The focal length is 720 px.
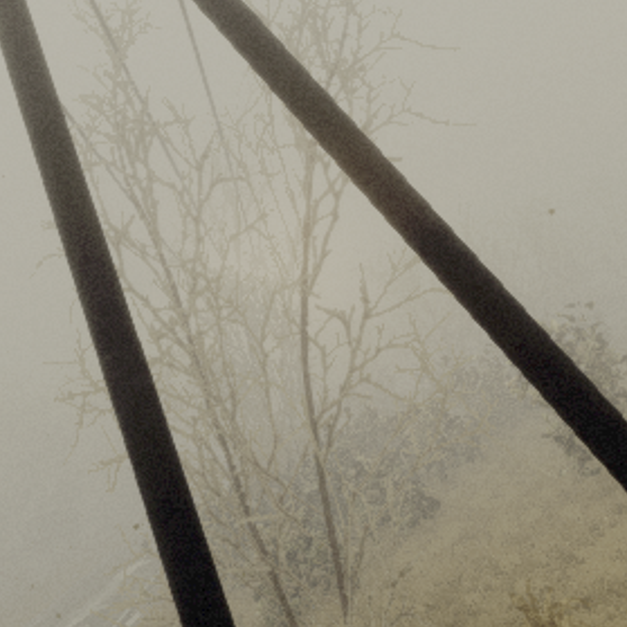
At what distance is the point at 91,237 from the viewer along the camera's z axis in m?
4.04

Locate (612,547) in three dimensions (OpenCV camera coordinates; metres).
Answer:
(4.95, 3.83, 12.87)

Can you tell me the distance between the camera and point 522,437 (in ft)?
83.2

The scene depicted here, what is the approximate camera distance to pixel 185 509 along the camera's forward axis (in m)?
3.92

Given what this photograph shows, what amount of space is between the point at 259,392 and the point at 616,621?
19831mm

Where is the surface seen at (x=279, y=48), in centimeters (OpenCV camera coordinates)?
(-22, -161, 418)

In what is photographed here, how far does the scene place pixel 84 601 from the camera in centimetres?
3306

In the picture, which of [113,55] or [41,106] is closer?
[41,106]

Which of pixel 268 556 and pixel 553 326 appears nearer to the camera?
pixel 268 556

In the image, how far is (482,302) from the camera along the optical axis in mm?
4035

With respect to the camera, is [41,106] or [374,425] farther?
[374,425]

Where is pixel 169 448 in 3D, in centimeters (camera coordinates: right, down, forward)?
(-80, 72, 397)

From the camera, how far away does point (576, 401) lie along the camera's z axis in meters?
3.98

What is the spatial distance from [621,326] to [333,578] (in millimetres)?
33705

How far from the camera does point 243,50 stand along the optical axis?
422 cm

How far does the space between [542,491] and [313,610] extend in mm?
6031

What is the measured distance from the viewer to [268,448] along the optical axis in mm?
30254

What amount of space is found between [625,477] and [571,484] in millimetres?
14476

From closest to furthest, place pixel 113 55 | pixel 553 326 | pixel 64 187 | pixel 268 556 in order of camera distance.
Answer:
pixel 64 187 → pixel 268 556 → pixel 113 55 → pixel 553 326

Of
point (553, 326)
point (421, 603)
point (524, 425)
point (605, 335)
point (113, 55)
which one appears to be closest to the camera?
point (113, 55)
